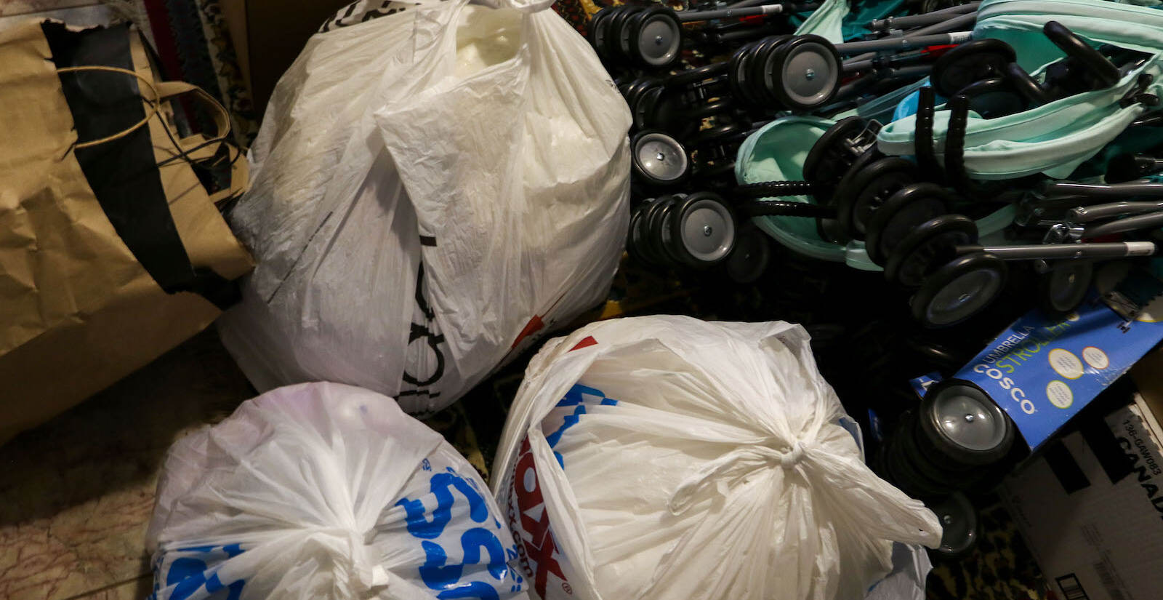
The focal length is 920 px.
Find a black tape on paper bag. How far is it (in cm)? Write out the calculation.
Pixel: (127, 159)
Edge pixels: (62, 25), (220, 308)
Apparent span = sqrt((220 - 62)^2 + (308 - 25)^2) = 324 px
Real span: about 30.7 cm
Depth = focal length * real span / apparent span = 920 * 30.7 / 324 = 87.2 cm
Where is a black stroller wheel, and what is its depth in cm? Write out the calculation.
Pixel: (959, 289)
Edge pixels: (914, 316), (1005, 262)
Apparent span = sqrt((1005 - 914)^2 + (316 - 262)^2) = 106 px
Real span: about 11.0 cm
Depth = focal length * real span / apparent span = 920 * 11.0 / 106 = 95.5 cm
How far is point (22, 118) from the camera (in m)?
0.842
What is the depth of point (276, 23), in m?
1.096
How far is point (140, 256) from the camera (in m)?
0.859
